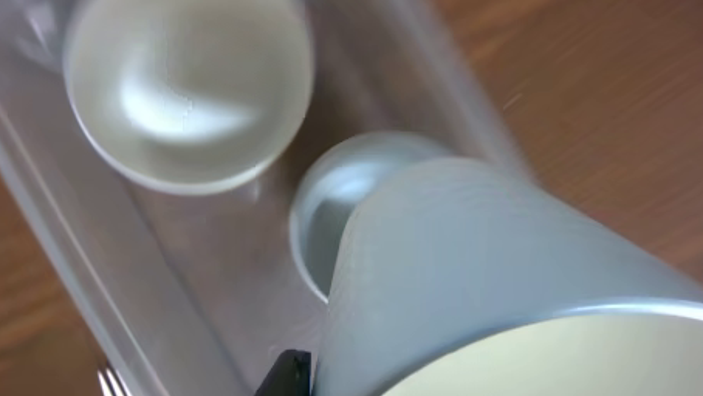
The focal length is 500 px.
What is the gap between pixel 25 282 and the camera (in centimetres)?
28.4

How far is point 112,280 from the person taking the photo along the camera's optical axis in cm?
29.0

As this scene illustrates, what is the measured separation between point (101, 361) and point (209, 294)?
77mm

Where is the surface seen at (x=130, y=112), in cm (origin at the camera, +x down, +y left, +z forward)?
(-4.2, 10.9, 24.0)

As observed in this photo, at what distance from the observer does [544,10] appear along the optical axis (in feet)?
1.055

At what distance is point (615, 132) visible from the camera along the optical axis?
12.84 inches

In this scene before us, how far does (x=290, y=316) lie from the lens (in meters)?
0.302

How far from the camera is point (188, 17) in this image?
23.9cm

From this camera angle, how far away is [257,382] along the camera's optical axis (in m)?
0.299

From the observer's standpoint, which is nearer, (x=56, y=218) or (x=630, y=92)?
(x=56, y=218)

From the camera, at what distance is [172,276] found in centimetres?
29.4

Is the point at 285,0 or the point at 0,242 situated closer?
the point at 285,0

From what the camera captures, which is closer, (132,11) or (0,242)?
(132,11)

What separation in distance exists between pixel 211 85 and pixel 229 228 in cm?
8.9

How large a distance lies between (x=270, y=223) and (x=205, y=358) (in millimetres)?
90

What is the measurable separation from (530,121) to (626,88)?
0.213 ft

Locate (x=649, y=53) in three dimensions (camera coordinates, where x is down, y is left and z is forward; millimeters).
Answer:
(-90, -185, 329)
